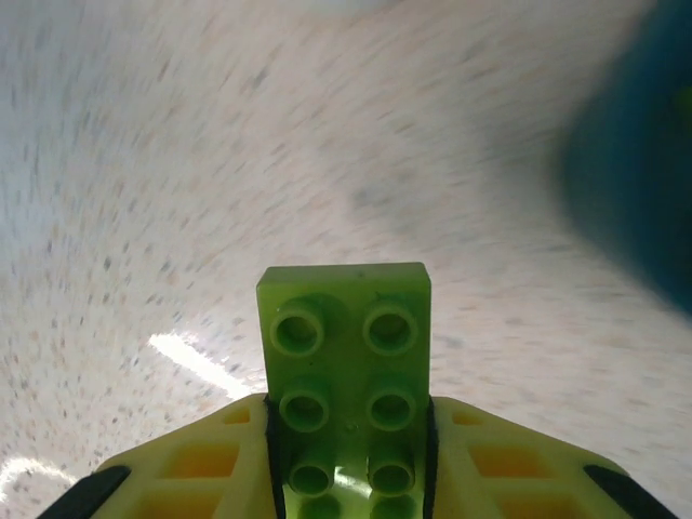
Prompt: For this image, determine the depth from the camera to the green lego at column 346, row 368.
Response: 3 in.

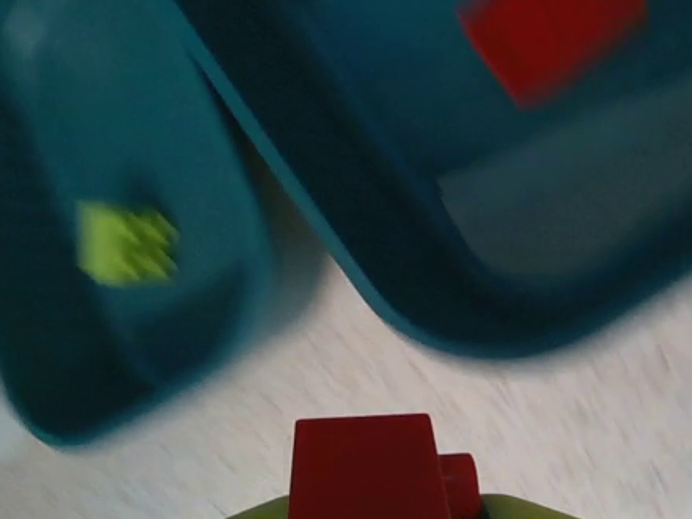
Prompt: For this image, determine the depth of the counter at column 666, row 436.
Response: 8 in.

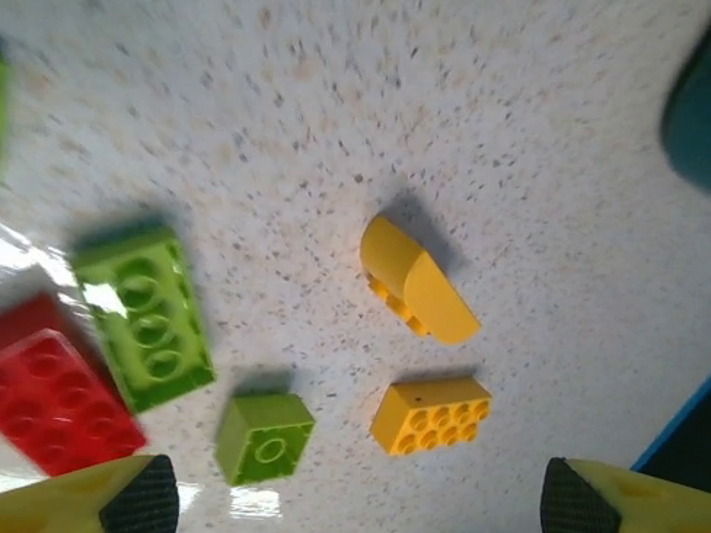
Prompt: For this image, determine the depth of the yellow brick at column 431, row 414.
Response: 11 in.

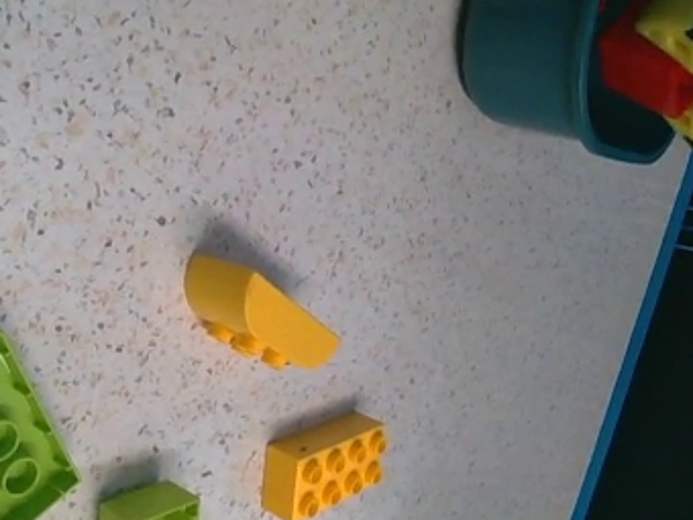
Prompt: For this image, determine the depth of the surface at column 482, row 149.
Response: 17 in.

